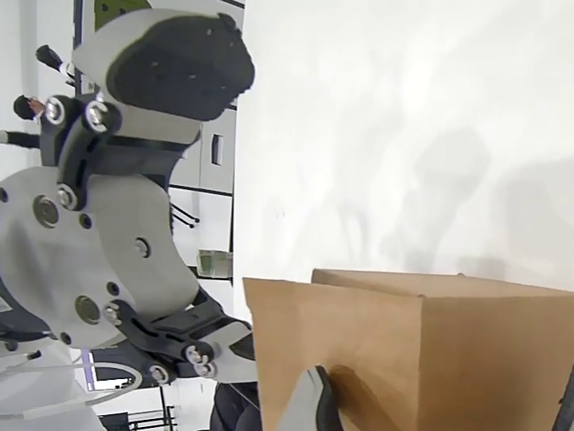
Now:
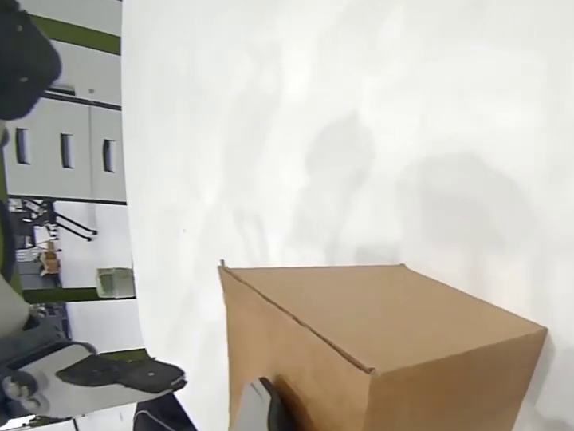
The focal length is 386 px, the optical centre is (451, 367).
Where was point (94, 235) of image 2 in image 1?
[197, 222]
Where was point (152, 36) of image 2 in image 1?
[279, 42]
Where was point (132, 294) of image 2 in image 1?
[228, 275]
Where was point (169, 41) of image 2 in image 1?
[294, 48]
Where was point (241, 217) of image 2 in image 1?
[346, 212]
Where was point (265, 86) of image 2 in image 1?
[383, 94]
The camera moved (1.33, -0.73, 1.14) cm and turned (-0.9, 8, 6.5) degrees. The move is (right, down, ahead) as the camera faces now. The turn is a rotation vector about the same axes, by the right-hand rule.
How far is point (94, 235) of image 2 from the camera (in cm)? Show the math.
In image 1: (197, 222)
Lens distortion: too large to triangulate
Depth by eye ≈ 275.3 cm
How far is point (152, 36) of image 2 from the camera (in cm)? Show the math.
In image 1: (279, 42)
Lens distortion: too large to triangulate
Depth by eye ≈ 34.5 cm
